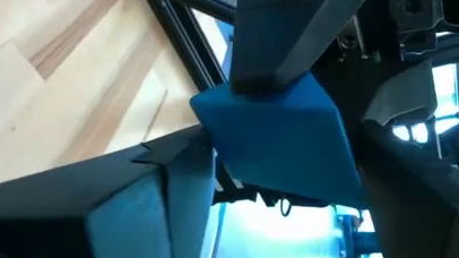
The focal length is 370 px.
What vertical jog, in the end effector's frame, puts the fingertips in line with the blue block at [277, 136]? 13 mm up.
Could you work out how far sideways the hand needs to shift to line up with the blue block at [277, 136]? 4 mm left.
